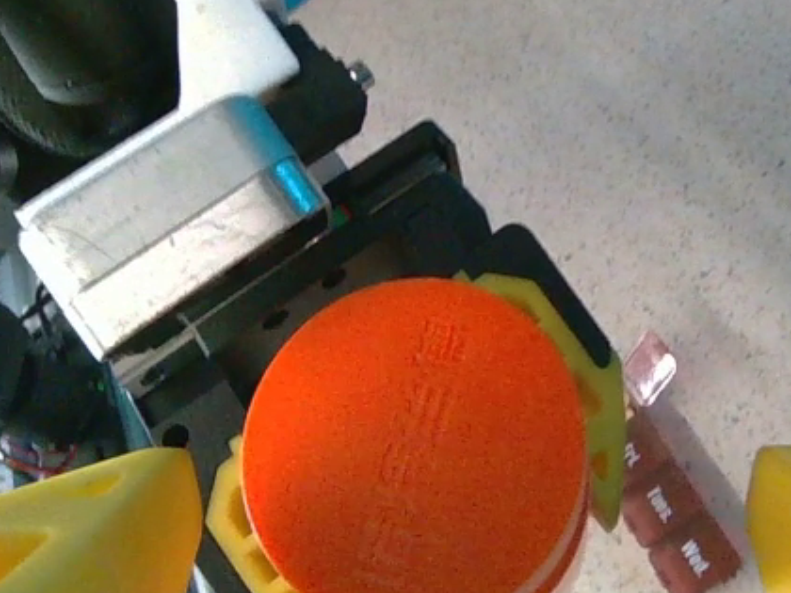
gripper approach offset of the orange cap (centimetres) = 0.8
